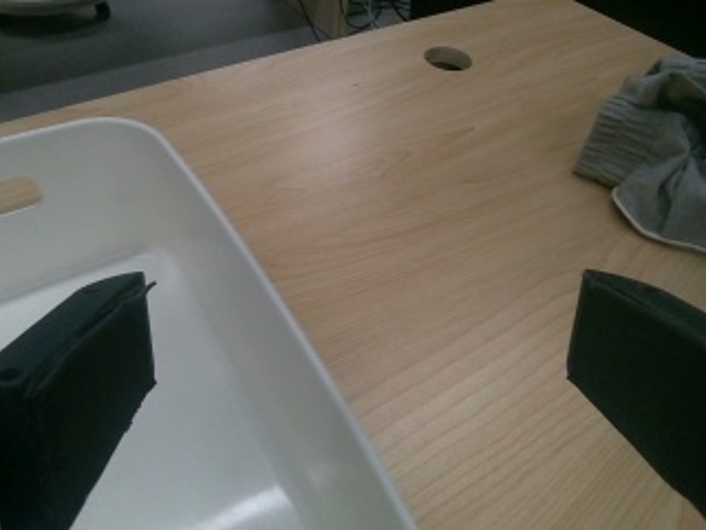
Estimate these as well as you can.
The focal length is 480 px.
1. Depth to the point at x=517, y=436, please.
254 millimetres
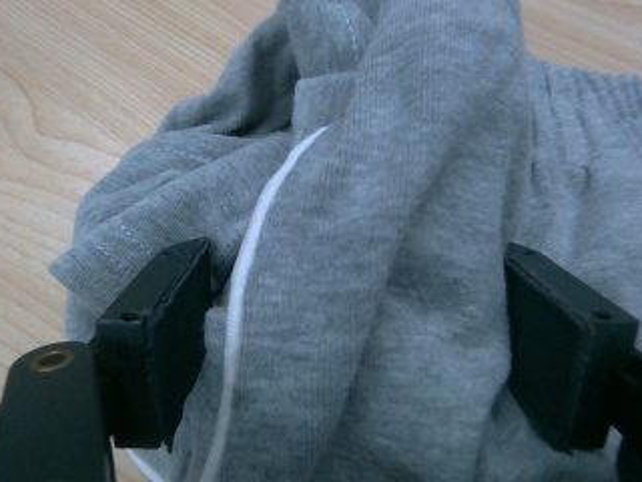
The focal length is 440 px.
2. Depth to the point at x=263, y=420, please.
71 millimetres
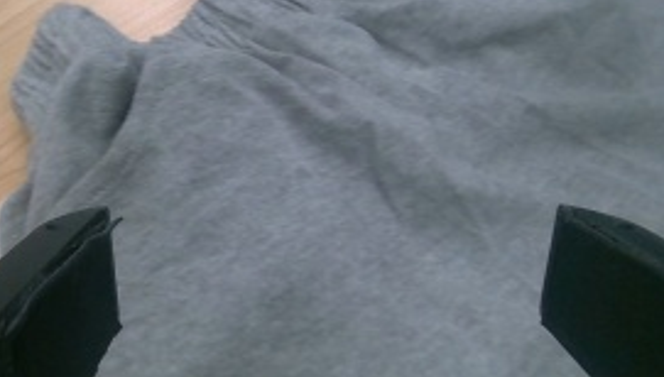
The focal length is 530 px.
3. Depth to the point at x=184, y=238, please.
155 millimetres
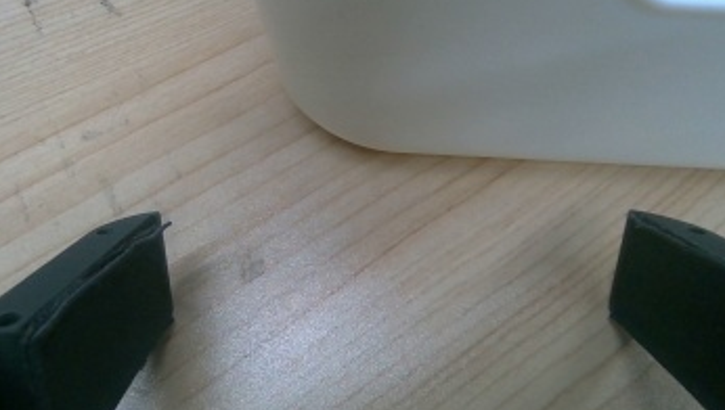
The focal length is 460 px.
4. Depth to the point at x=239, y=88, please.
123 millimetres
